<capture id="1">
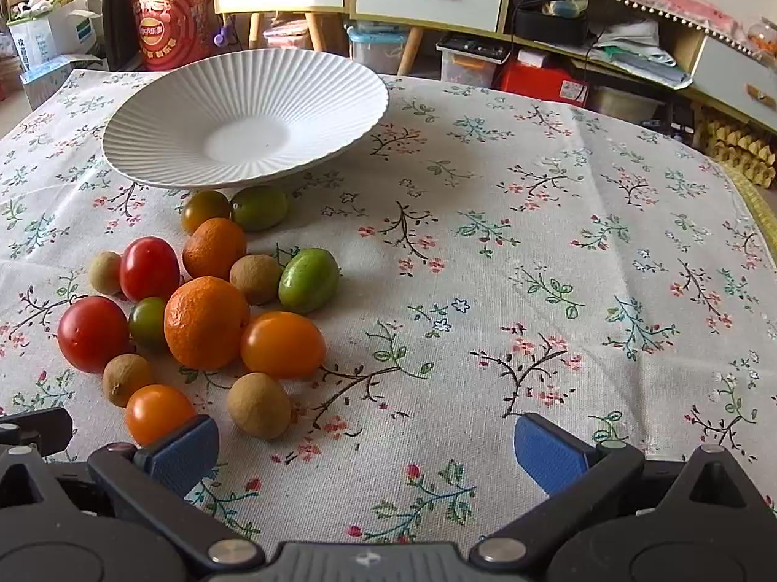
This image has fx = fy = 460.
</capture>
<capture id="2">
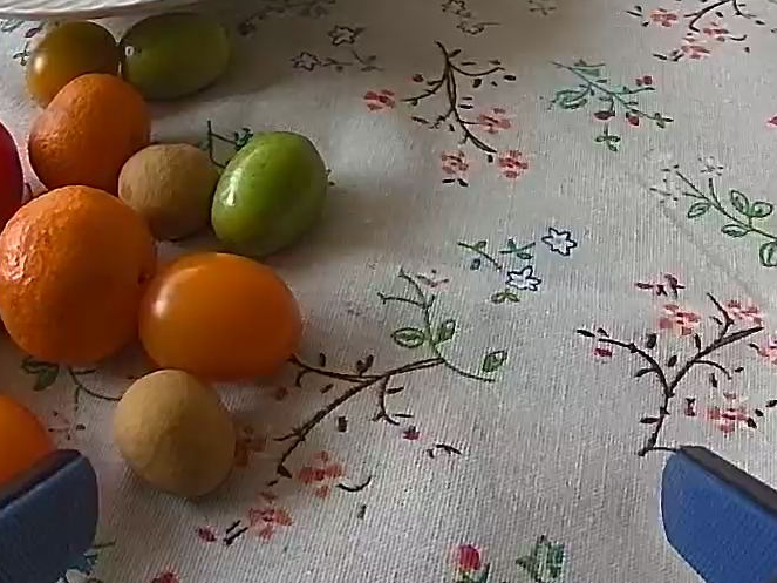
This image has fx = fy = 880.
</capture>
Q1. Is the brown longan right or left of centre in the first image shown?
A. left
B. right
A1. A

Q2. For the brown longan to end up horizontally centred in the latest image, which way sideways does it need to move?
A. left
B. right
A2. B

